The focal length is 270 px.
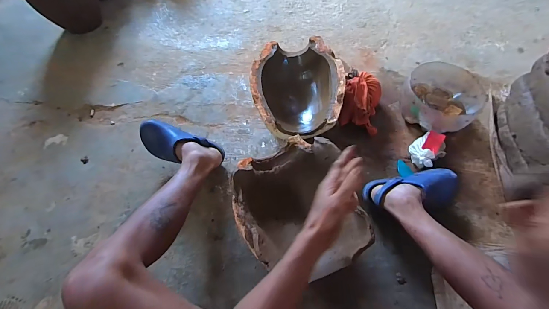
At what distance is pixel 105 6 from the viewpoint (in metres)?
1.234

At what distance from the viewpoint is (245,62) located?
1098 millimetres

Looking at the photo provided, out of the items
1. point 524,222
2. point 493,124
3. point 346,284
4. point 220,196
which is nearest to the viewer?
point 524,222

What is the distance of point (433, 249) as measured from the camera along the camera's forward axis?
597 mm

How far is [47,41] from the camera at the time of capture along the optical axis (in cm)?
110.0

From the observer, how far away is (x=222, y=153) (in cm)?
83.1

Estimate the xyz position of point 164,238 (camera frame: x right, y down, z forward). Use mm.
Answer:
(-233, 179, 574)

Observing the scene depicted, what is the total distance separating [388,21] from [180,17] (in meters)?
0.951

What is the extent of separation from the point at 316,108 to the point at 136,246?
2.157 feet

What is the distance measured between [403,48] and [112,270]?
1.246 metres

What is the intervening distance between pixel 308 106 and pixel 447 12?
0.892 m

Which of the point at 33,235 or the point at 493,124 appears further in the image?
the point at 493,124

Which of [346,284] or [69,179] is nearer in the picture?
[346,284]

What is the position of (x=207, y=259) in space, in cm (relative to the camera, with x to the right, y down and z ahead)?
(-18.3, 28.6, 73.4)

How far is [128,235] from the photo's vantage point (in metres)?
0.518

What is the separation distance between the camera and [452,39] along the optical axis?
3.826ft

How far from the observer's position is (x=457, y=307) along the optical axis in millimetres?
658

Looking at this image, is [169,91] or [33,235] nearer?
[33,235]

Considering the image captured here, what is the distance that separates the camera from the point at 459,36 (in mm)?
1175

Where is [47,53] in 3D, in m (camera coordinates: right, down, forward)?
(-0.905, -0.400, 1.073)

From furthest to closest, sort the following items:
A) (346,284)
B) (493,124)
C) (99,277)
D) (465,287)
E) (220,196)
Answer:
(493,124) > (220,196) > (346,284) > (465,287) > (99,277)

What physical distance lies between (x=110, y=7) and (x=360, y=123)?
122.9 cm

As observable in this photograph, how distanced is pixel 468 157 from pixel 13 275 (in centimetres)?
135.0
